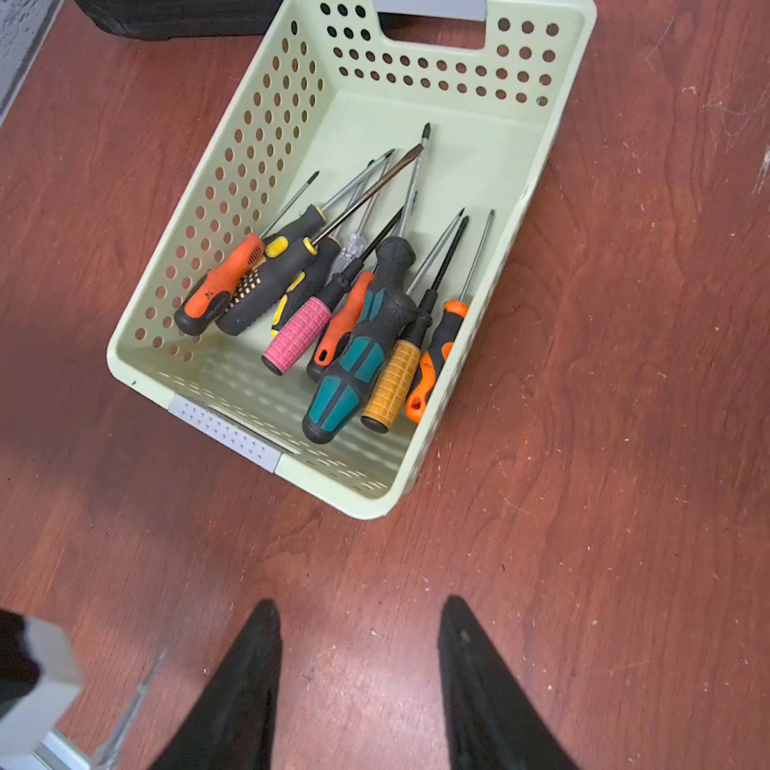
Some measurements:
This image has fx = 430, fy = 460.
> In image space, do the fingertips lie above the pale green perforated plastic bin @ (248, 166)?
No.
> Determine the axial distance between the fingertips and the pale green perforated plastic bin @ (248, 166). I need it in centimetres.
30.7
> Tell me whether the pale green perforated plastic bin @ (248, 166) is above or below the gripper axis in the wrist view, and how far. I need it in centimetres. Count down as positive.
-7.7
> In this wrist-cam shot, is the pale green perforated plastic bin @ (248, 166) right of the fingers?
No.
